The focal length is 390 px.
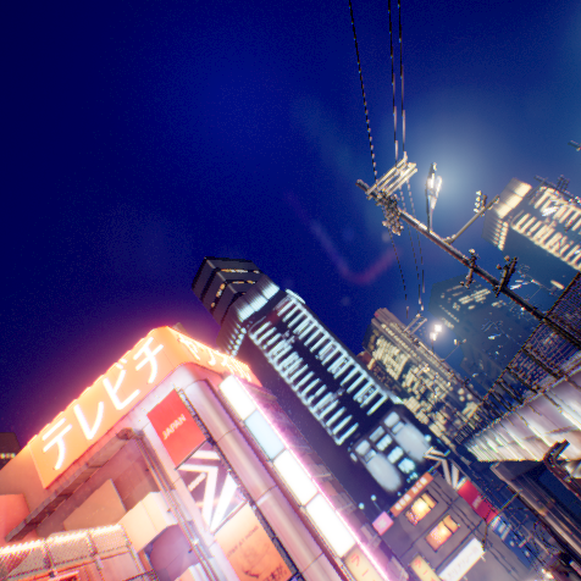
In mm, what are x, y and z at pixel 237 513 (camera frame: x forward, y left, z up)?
(22764, 2964, -12979)

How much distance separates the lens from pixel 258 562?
70.1ft

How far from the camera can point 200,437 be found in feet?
83.2

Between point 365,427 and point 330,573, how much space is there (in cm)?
5449

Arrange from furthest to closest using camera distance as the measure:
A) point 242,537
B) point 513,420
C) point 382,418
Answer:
point 382,418
point 242,537
point 513,420

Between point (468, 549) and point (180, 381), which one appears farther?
point (468, 549)

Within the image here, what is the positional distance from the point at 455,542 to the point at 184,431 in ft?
107

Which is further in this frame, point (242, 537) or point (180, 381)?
point (180, 381)

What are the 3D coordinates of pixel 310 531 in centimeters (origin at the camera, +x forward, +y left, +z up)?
(2266, -128, -1420)

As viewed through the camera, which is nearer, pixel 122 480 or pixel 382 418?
pixel 122 480

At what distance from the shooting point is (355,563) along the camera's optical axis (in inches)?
865

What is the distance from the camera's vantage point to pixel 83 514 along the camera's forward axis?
25480 millimetres

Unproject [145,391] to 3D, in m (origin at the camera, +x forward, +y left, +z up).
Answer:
(29.07, 10.29, -7.38)

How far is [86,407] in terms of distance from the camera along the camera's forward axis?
30.3 m

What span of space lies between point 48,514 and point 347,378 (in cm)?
5827

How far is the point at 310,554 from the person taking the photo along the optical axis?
2153 centimetres

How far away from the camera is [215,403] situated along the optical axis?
2741cm

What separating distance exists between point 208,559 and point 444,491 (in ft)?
98.4

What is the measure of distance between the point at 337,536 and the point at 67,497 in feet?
58.0

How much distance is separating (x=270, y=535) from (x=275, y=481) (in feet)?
9.53

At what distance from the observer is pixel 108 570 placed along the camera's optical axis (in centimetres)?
1868

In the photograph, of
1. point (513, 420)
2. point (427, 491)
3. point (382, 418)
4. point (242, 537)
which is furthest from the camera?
point (382, 418)

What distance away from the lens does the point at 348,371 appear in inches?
3083
